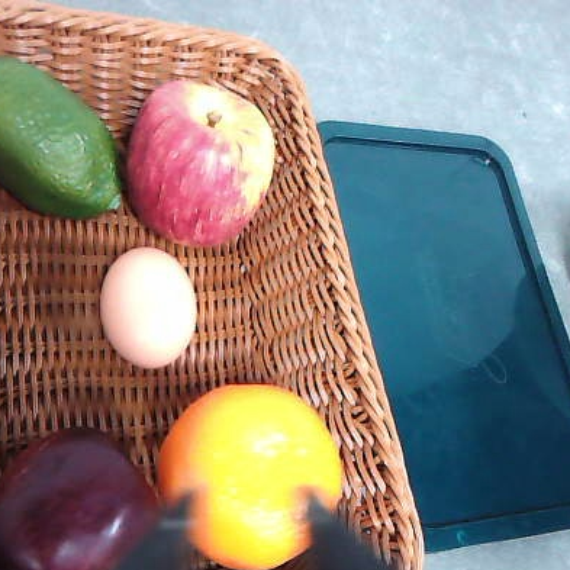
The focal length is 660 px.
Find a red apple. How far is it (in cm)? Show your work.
Location: (200, 160)
Edges: (171, 239), (225, 90)
Span in the image = √((225 − 171)² + (239 − 90)²) = 158 px
True span ≈ 7.6 cm
Depth = focal length × true span ÷ span in the image = 660 × 7.6 ÷ 158 = 31.7 cm
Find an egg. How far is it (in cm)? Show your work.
Location: (148, 308)
Edges: (148, 247), (148, 367)
Span in the image = 367 − 247 = 120 px
True span ≈ 5.6 cm
Depth = focal length × true span ÷ span in the image = 660 × 5.6 ÷ 120 = 30.8 cm
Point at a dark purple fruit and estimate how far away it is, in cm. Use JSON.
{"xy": [60, 515], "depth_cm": 22.7}
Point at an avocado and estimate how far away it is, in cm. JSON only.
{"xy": [38, 135], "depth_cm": 29.0}
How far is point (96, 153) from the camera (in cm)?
30.2
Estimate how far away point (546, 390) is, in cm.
41.5
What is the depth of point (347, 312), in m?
0.311
